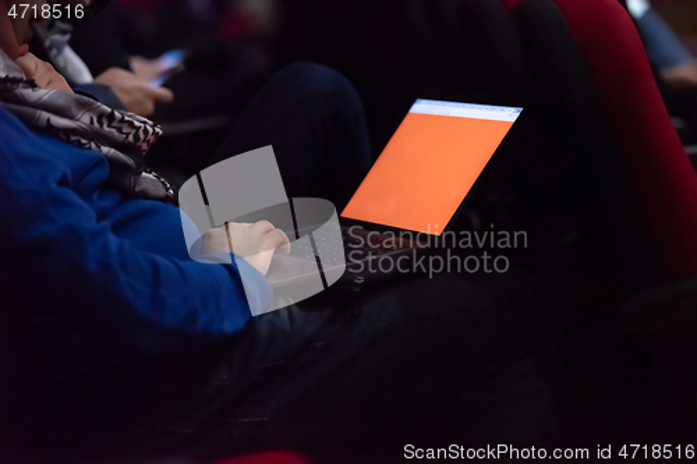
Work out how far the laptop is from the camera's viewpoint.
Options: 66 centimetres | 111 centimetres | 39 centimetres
111 centimetres
